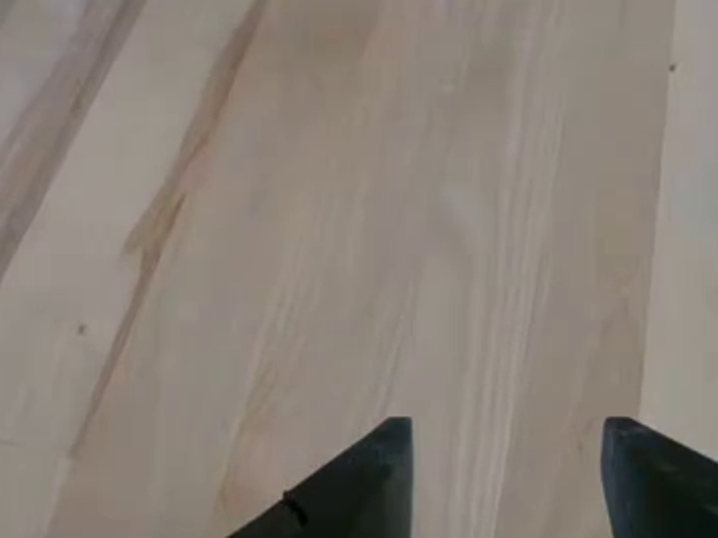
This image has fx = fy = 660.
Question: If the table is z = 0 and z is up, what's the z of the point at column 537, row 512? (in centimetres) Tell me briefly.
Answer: Its height is 0.0 cm.

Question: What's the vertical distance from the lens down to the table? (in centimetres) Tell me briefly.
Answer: It's 22.6 cm up.

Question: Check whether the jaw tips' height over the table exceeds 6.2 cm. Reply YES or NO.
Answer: YES

